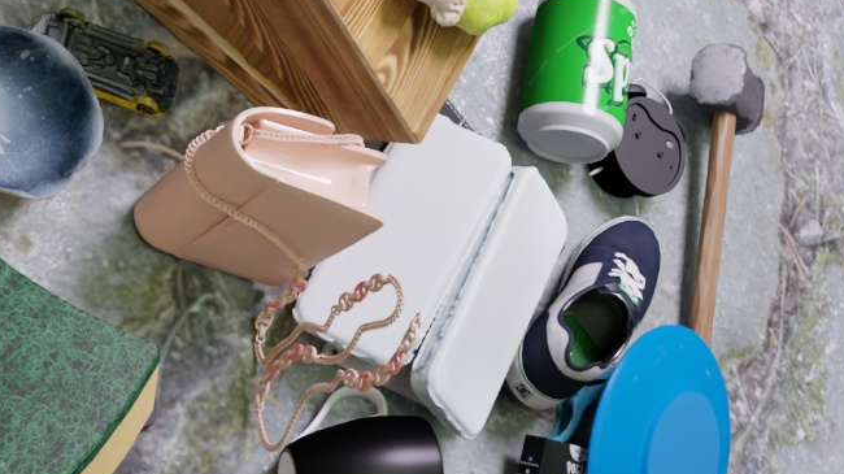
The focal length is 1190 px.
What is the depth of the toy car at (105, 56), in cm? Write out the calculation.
Opposite edges: (31, 29), (177, 87)
Physical span ≈ 10.5 cm
Span in the image = √((177 − 31)² + (87 − 29)²) = 157 px
Distance = focal length × physical span ÷ span in the image = 1190 × 10.5 ÷ 157 = 79.6 cm
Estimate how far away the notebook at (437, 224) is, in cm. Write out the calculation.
Opposite edges: (500, 142), (375, 361)
Physical span ≈ 19.8 cm
Span in the image = √((500 − 375)² + (361 − 142)²) = 252 px
Distance = focal length × physical span ÷ span in the image = 1190 × 19.8 ÷ 252 = 93.5 cm
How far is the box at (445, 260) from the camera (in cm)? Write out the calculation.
Opposite edges: (501, 143), (369, 365)
Physical span ≈ 19.1 cm
Span in the image = √((501 − 369)² + (365 − 143)²) = 258 px
Distance = focal length × physical span ÷ span in the image = 1190 × 19.1 ÷ 258 = 88.1 cm
